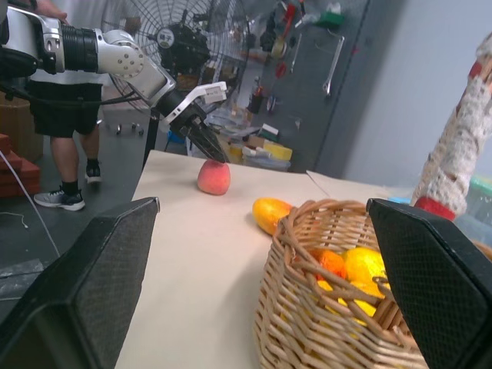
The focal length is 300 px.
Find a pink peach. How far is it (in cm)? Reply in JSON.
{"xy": [214, 176], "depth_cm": 51.3}
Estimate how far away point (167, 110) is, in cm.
45.7
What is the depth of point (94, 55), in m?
0.386
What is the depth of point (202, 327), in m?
0.253
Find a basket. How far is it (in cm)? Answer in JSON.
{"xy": [304, 330], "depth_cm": 17.7}
